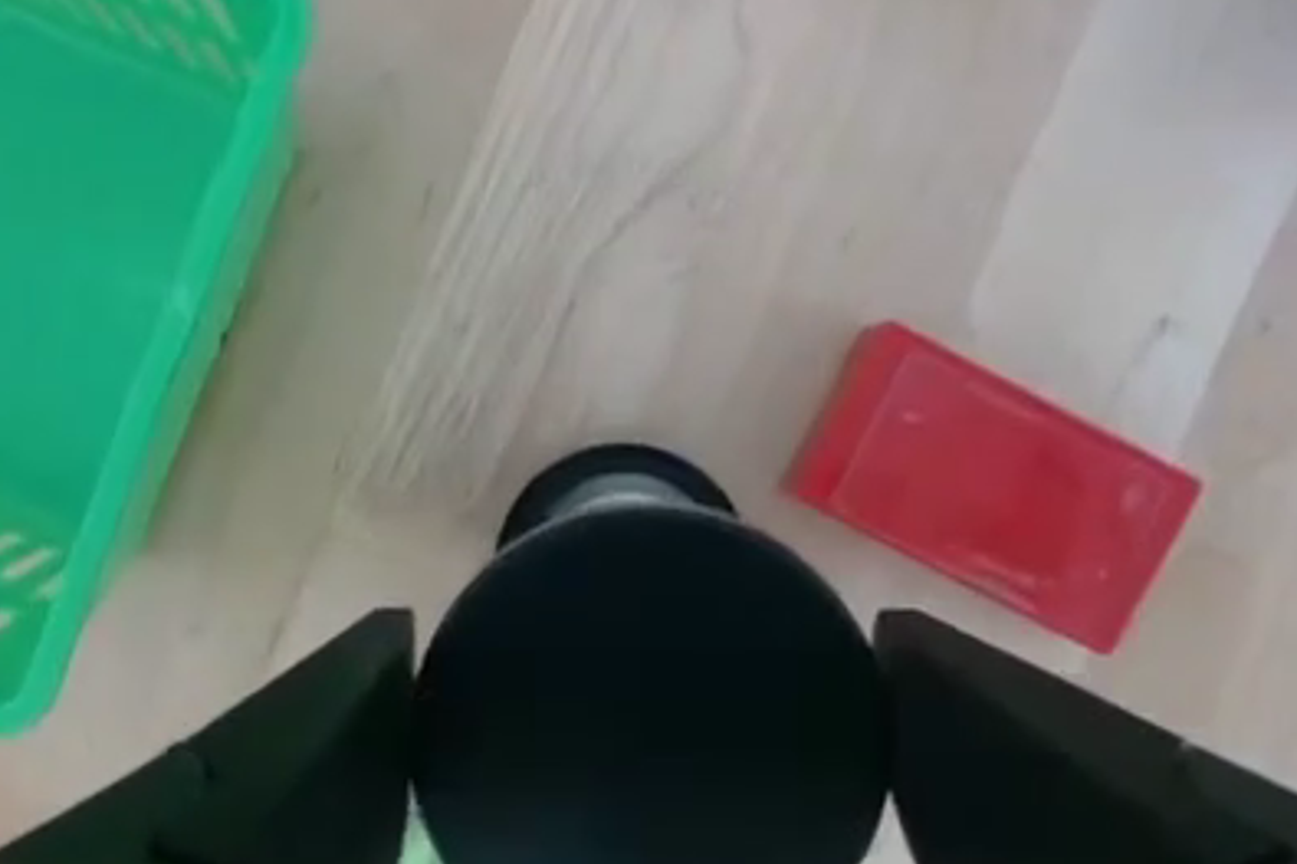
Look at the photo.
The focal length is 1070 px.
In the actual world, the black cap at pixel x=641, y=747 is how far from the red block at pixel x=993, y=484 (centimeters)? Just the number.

10.9

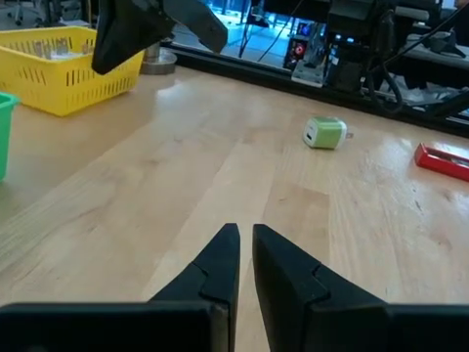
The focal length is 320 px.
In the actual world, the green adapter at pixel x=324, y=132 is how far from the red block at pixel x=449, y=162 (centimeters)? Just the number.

14.1

